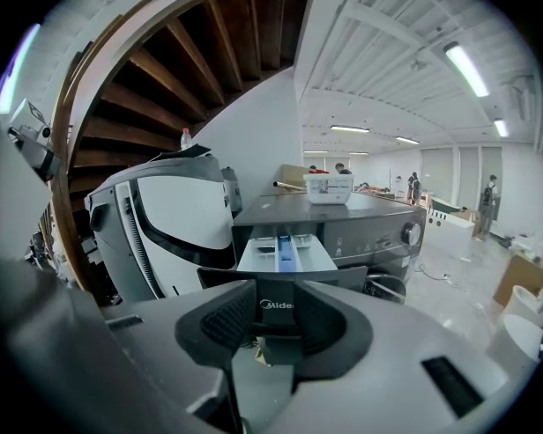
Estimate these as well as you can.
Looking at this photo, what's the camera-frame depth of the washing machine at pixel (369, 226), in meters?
0.269 m
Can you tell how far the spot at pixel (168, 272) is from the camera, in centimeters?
41.2 cm
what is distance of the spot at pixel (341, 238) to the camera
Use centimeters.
27.2 cm
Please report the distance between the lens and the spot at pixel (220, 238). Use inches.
20.8 in
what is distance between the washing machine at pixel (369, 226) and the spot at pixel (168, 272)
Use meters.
0.664 m
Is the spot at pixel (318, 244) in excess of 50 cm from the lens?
no
